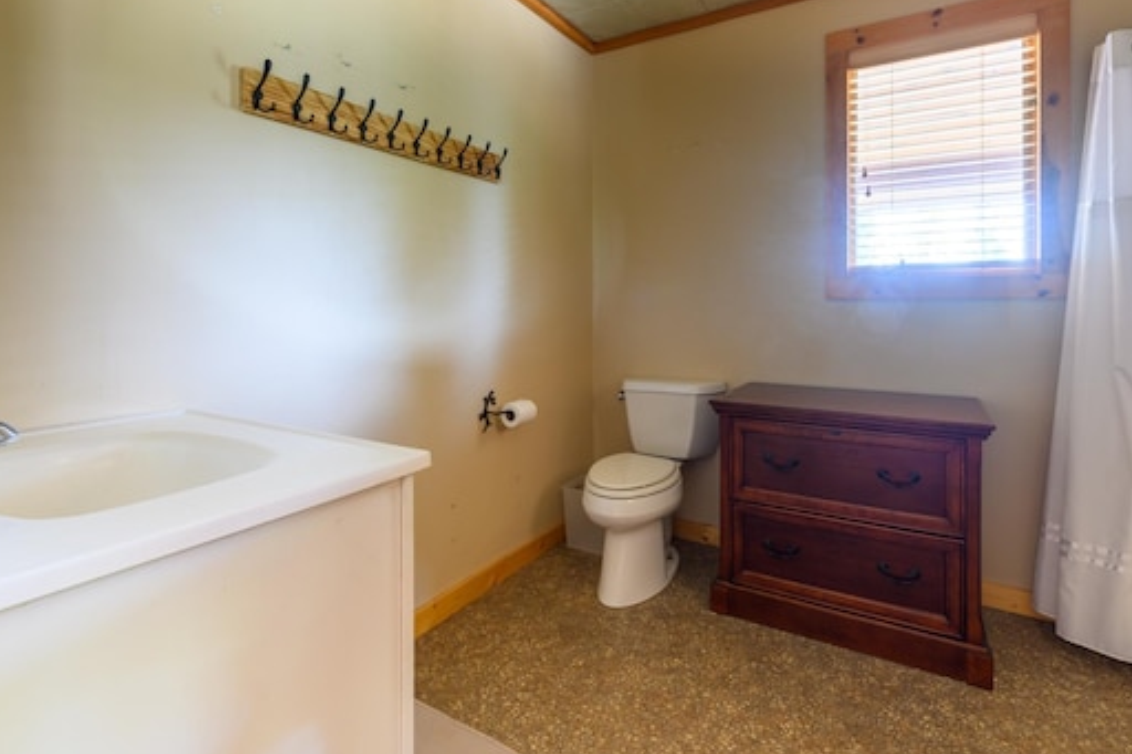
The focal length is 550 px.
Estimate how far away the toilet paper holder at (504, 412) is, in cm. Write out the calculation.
Opposite edges: (480, 411), (537, 411)
Physical size ≈ 22.0 cm
Size in pixels = 537 − 480 = 57 px
Depth = focal length × physical size ÷ size in pixels = 550 × 22.0 ÷ 57 = 212.3 cm
